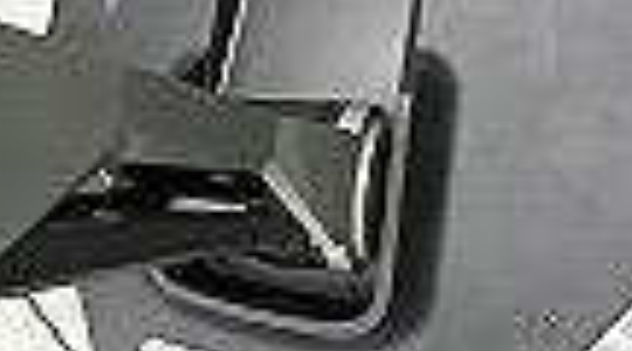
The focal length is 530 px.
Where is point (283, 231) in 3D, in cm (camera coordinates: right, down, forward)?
(-1.9, 3.2, 30.5)

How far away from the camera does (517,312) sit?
0.375m

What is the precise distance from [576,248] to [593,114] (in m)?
0.092

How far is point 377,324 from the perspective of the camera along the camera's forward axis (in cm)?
38.7

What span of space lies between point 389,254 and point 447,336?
71 mm

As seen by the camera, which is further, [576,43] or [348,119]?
[576,43]

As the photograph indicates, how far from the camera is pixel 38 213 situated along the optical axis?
135mm

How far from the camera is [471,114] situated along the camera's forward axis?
401 mm

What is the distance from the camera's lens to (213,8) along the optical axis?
51.5cm

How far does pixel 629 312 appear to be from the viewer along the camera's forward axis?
356 mm

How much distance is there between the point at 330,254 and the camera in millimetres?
347

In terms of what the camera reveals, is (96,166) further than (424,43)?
No

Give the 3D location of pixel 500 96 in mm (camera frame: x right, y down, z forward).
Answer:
(132, -57, 398)

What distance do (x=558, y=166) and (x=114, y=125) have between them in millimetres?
318

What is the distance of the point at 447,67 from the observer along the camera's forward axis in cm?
41.3

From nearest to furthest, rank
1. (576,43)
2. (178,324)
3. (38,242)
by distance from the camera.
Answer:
(38,242), (576,43), (178,324)

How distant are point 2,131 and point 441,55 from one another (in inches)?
13.82

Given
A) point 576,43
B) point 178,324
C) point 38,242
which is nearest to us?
point 38,242

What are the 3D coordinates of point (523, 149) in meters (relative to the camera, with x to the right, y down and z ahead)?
(0.144, -0.019, 0.389)

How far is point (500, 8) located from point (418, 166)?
13.3 centimetres

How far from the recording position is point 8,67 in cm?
12.0

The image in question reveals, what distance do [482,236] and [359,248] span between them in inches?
3.67

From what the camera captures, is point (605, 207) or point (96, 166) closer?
point (96, 166)
